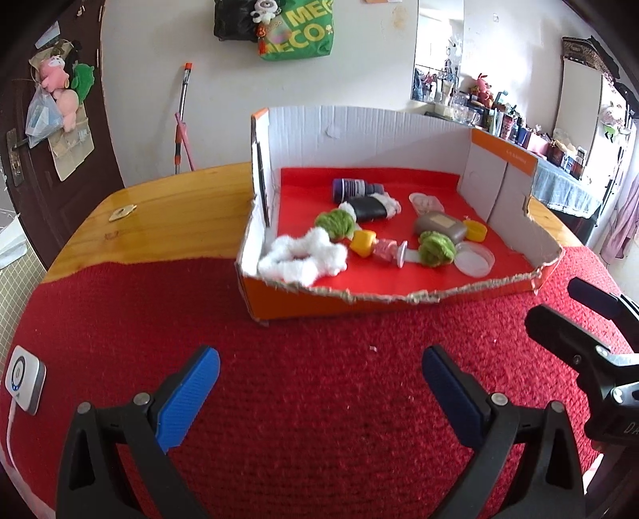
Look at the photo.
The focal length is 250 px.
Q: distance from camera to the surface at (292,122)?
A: The surface at (292,122) has a depth from the camera of 0.242 meters.
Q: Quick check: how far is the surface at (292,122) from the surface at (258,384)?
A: The 3D distance between the surface at (292,122) and the surface at (258,384) comes to 0.265 meters.
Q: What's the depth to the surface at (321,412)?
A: From the look of it, the surface at (321,412) is 0.120 meters from the camera.
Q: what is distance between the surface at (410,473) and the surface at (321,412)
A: The direct distance between the surface at (410,473) and the surface at (321,412) works out to 0.062 meters.
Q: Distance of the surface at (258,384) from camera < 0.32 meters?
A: Yes.
